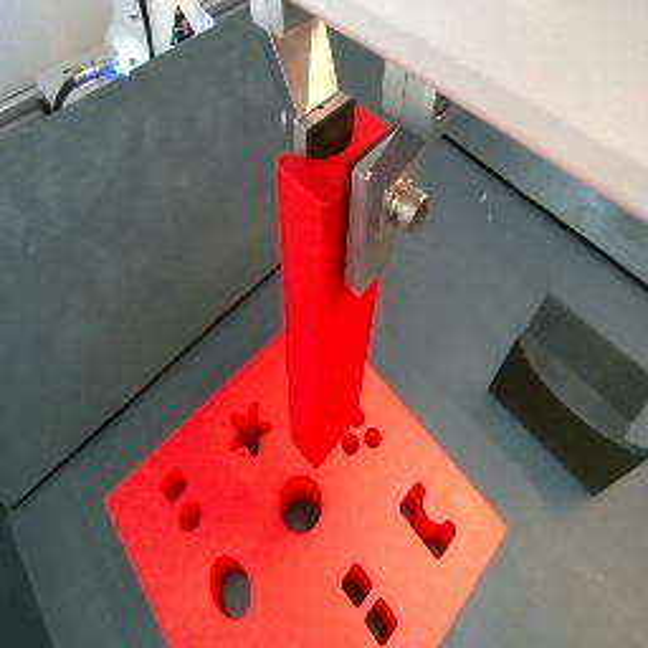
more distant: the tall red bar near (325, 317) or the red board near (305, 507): the red board
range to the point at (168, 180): 409 millimeters
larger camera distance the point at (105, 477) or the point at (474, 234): the point at (474, 234)
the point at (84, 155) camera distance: 371 millimeters
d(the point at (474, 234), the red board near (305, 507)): 345 millimeters
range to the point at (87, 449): 387 millimeters
